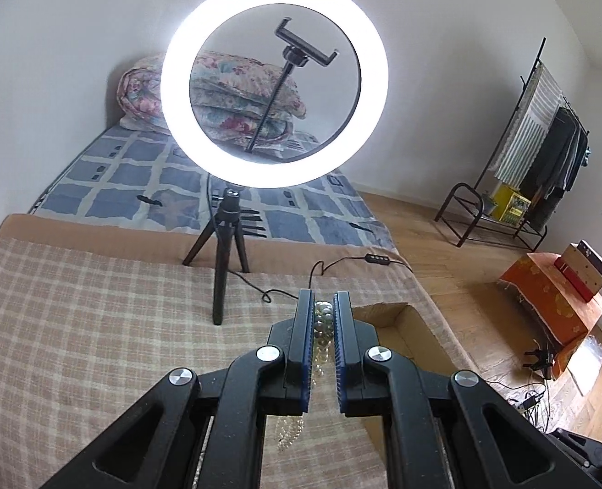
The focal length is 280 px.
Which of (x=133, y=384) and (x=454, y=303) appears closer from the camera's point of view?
(x=133, y=384)

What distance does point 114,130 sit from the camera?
84.4cm

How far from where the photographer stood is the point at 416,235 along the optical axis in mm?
1673

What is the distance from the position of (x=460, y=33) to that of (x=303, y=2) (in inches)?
72.97

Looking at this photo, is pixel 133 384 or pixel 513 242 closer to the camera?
pixel 133 384

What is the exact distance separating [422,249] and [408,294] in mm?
1056

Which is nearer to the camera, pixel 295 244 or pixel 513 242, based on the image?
pixel 295 244

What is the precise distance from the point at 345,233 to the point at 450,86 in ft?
5.076

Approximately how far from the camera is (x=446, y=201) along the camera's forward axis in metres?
1.882

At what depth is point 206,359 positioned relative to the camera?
0.359m

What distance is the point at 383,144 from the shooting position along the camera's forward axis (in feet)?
5.702

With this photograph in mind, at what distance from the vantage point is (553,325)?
1.076m

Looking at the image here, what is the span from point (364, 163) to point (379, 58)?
1.628 meters

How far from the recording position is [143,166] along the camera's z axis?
71.4cm

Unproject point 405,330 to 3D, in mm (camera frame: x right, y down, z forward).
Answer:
(192, 164, 486)

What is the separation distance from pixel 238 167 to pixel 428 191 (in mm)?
2103

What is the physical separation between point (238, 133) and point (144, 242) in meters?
0.700

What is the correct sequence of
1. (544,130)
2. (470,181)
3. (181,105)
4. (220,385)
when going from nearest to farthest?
(220,385), (181,105), (544,130), (470,181)

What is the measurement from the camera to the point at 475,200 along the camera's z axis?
1861mm

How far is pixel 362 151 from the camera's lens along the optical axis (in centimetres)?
174.3

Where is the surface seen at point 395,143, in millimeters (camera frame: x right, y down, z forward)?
(635, -681, 1752)

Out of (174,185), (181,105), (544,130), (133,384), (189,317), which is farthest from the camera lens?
(544,130)

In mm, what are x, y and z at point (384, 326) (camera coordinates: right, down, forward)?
(155, 158, 502)
